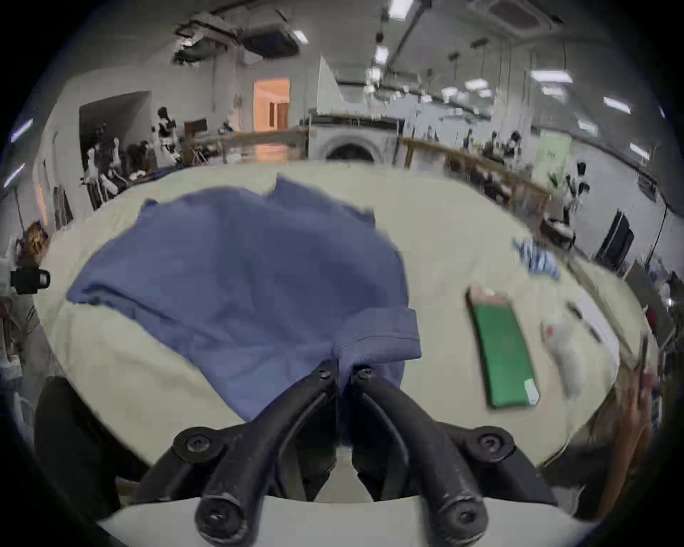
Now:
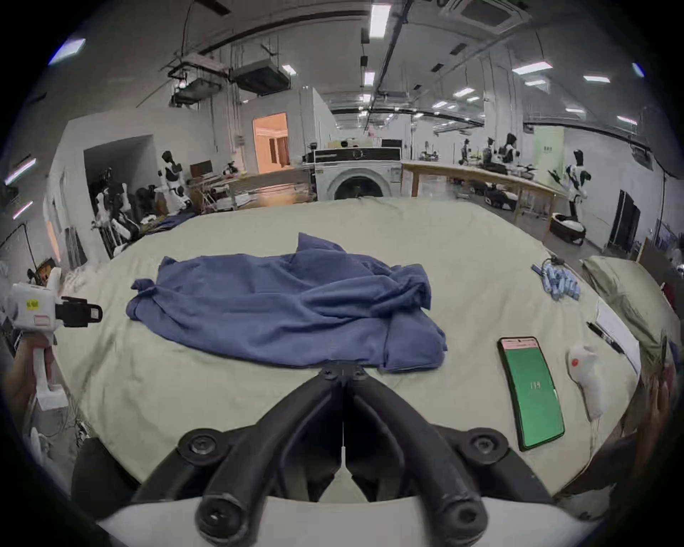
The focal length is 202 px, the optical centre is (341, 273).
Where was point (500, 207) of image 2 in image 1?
[493, 197]
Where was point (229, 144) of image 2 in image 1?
[227, 104]
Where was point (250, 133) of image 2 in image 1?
[250, 96]
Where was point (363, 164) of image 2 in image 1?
[358, 131]
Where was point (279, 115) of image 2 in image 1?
[283, 81]
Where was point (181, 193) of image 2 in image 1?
[172, 150]
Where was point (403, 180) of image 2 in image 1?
[398, 154]
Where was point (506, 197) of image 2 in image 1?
[500, 190]
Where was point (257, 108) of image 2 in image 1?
[261, 71]
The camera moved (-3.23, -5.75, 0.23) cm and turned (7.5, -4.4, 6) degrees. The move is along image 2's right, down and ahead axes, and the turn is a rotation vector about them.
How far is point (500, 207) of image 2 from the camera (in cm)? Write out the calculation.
In image 1: (493, 197)
Lens distortion: too large to triangulate
Estimated depth ≈ 302.0 cm
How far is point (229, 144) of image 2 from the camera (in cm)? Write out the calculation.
In image 1: (227, 104)
Lens distortion: too large to triangulate
Estimated depth ≈ 451.9 cm
